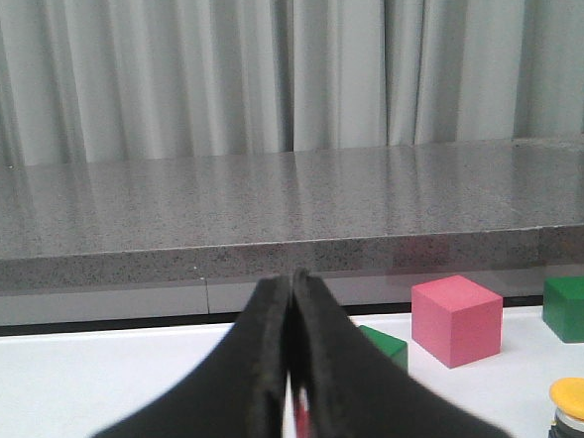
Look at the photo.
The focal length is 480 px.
Is pixel column 258, row 59 in front of pixel column 24, row 382, as seen from the camera?
[A] Yes [B] No
Answer: B
Is the camera more than 35 cm away from pixel column 554, row 262?
[A] Yes [B] No
Answer: A
Where along the depth axis is pixel column 11, row 367, counting from the camera?
[A] 51 cm [B] 93 cm
Answer: A
is pixel column 568, row 273 further away than 30 cm from cam
[A] No [B] Yes
Answer: B
Give me the range from the camera to pixel column 421, row 132.
[A] 31 cm [B] 212 cm [C] 112 cm [D] 59 cm
Answer: C
what depth is pixel column 183, row 233 at
[A] 27 cm [B] 59 cm
Answer: B
